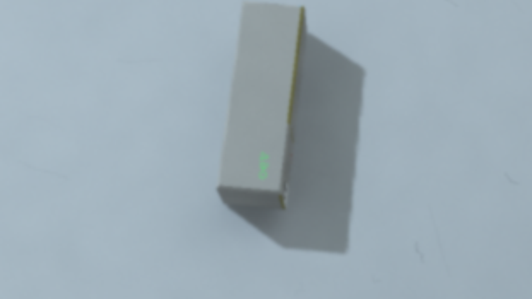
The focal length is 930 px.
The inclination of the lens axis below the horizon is 70°.
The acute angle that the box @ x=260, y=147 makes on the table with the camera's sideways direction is 83°.
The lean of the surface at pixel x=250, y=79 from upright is 90°.
